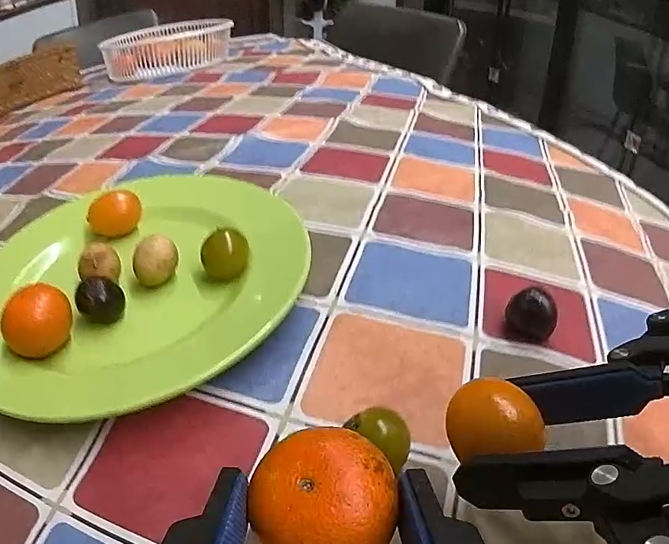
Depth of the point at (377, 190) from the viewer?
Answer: I'd say 36.4 cm.
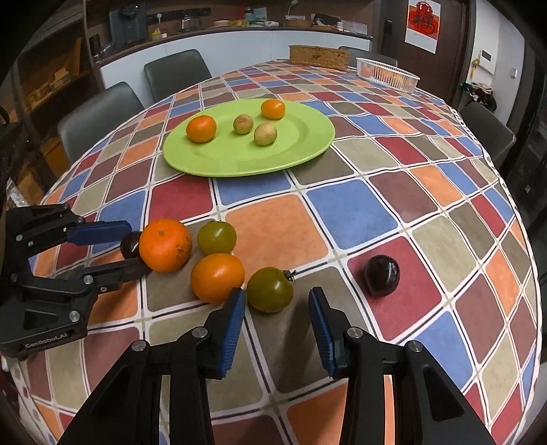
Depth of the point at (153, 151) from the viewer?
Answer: I'd say 25.5 cm.
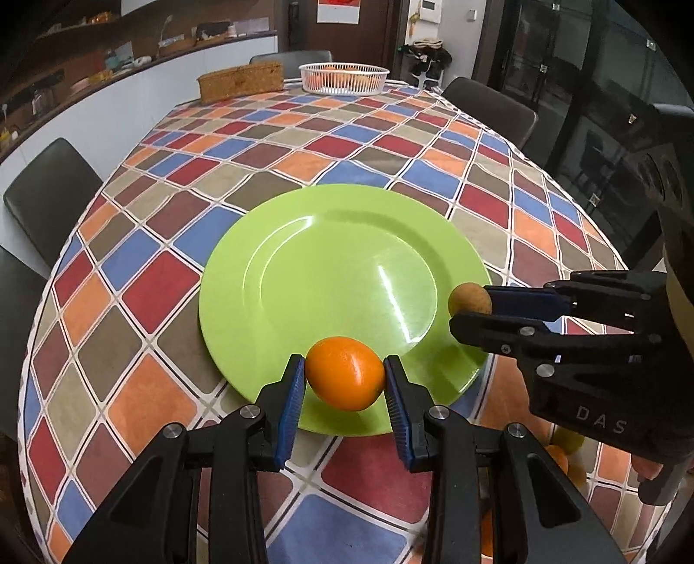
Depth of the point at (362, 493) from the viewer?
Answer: I'd say 12.2 cm.
